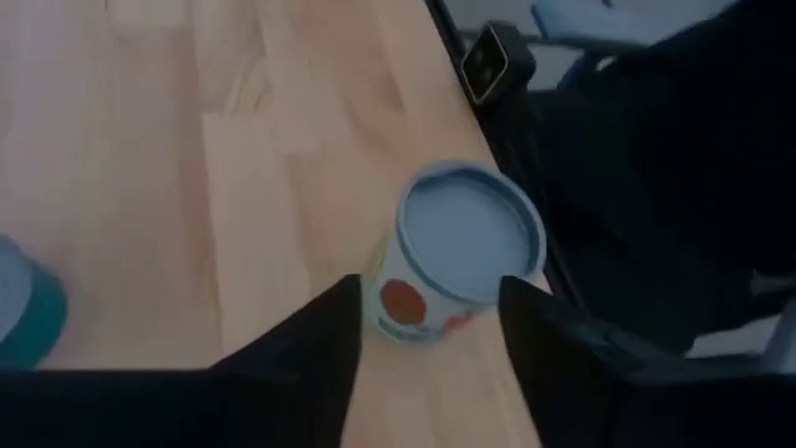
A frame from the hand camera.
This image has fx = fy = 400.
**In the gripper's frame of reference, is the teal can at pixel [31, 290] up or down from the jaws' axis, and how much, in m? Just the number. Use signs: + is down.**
0.023

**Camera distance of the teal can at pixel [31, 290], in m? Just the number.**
0.160

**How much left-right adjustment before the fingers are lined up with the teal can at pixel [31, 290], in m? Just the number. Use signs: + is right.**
-0.158

